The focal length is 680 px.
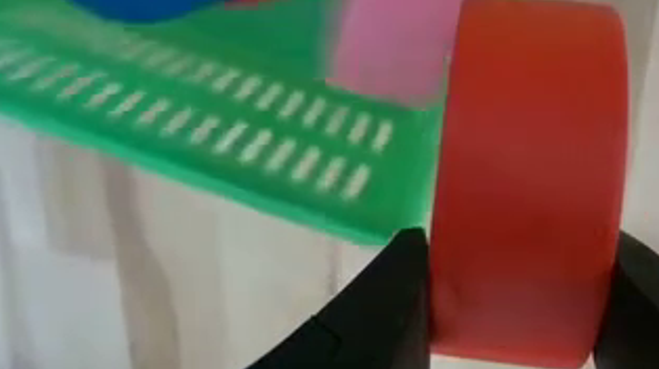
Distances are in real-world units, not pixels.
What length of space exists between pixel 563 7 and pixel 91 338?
1.005 ft

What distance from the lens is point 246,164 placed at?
0.201 meters

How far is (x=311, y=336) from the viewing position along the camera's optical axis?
7.3 cm

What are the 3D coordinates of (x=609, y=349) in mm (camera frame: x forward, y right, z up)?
(88, 37, -22)

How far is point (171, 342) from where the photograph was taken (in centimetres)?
33.2

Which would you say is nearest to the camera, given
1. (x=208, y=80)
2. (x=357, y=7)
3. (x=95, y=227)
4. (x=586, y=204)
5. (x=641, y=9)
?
(x=586, y=204)

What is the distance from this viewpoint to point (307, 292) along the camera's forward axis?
29.0cm

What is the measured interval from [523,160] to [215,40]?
16.9 cm

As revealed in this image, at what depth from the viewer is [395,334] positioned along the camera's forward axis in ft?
0.235

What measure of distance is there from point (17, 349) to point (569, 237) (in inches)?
13.52

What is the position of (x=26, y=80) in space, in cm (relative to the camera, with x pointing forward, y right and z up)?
(21.2, -8.5, 3.0)

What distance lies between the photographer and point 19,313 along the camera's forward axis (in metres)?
0.354

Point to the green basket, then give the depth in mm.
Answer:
[103, 70], 219 mm

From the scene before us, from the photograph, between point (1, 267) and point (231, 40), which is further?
point (1, 267)

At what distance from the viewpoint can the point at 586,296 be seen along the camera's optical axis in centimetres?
8.6

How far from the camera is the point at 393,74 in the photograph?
164mm

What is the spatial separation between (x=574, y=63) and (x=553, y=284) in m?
0.030

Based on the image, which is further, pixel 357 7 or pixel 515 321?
pixel 357 7
